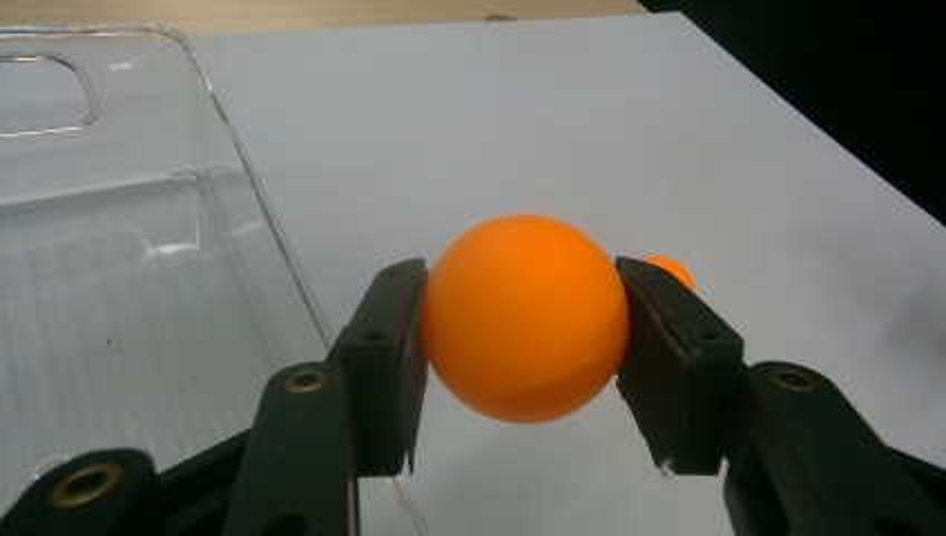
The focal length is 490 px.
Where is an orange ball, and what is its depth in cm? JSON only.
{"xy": [527, 318], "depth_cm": 7.9}
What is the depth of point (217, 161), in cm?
24.9
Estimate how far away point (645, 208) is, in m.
0.337
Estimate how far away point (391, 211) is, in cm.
26.6
